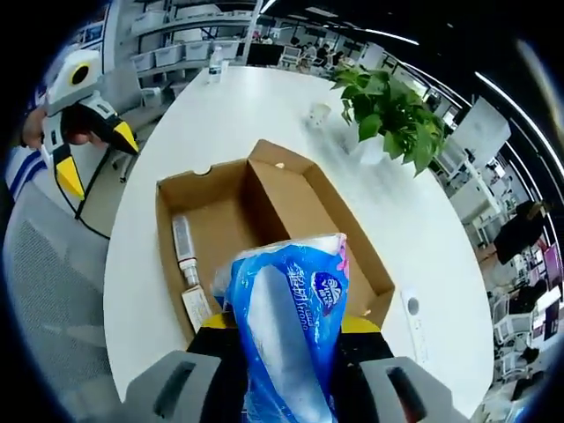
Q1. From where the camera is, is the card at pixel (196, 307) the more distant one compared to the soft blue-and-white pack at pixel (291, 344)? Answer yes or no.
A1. Yes.

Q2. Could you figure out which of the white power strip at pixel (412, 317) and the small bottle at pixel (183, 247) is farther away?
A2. The white power strip.

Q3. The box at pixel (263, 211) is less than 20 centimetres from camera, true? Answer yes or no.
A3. No.

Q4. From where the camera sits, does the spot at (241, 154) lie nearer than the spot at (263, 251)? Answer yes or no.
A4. No.

